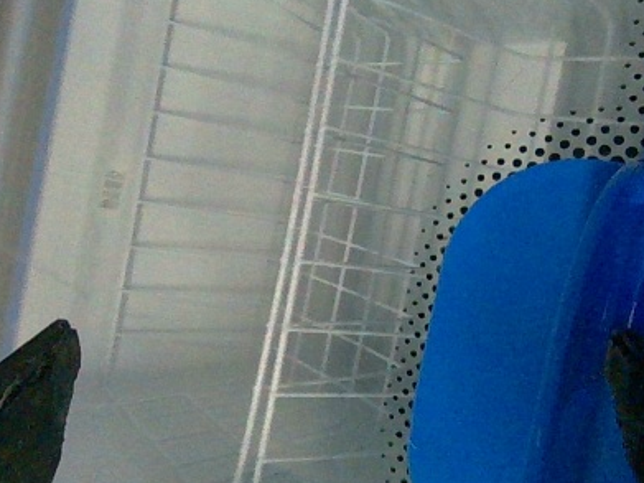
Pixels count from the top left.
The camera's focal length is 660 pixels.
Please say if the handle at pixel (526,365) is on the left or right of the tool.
right
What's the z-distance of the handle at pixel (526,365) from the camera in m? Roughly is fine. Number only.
0.11
